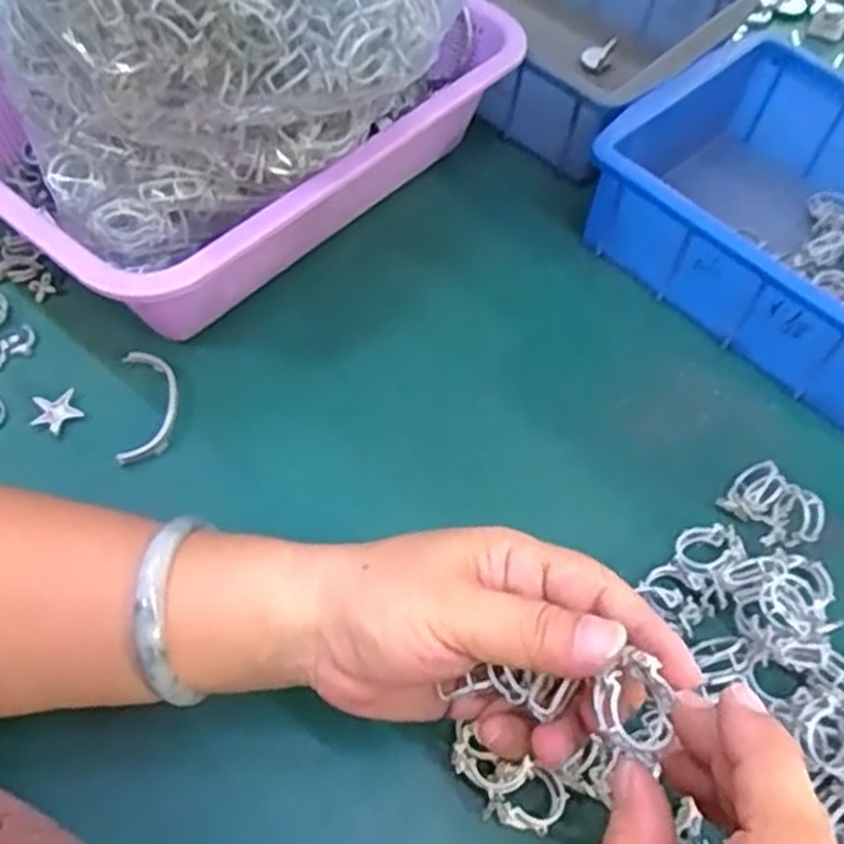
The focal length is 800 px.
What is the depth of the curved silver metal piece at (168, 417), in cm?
40.7
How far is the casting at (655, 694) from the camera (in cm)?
24.2
